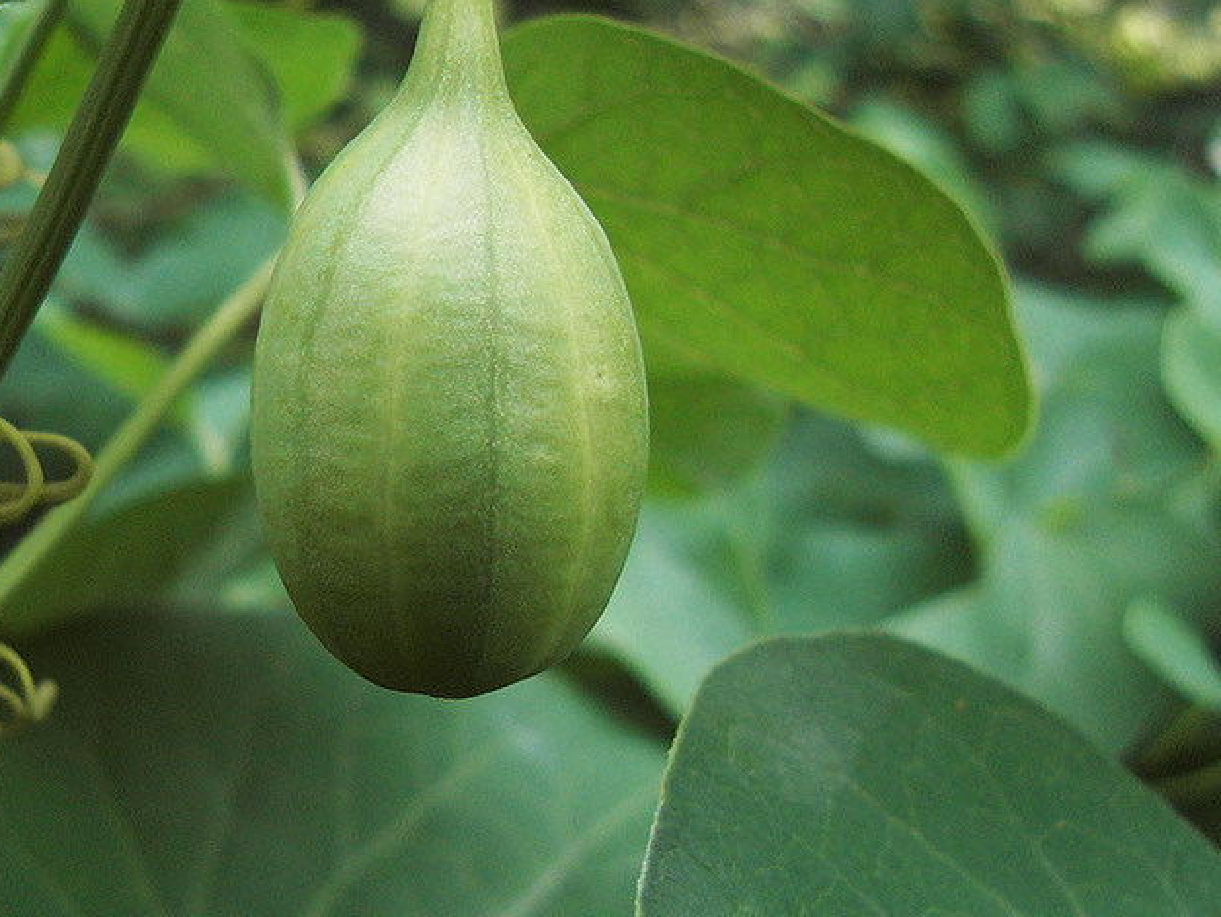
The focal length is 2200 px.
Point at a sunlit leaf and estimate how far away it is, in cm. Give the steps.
Location: (777, 235)
Opposite edges: (506, 41), (1026, 422)
Size in the image = √((1026 − 506)² + (422 − 41)²) = 645 px
Real size ≈ 4.1 cm
Distance from the camera = focal length × real size ÷ size in the image = 2200 × 4.1 ÷ 645 = 14.0 cm
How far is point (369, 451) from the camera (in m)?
0.10
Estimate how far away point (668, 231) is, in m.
0.14
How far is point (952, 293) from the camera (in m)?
0.14
